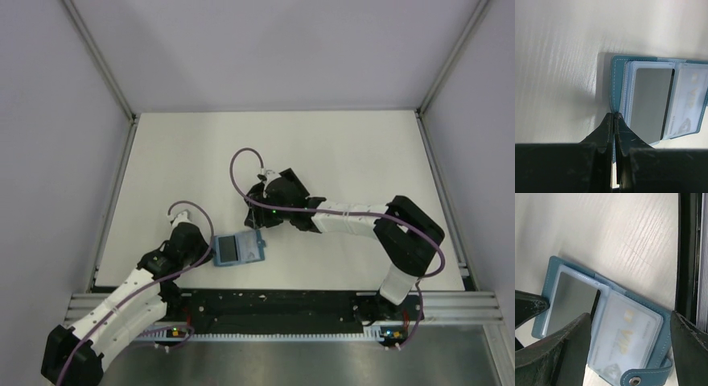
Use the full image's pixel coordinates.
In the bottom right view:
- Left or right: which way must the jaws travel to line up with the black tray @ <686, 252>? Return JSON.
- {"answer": "right"}
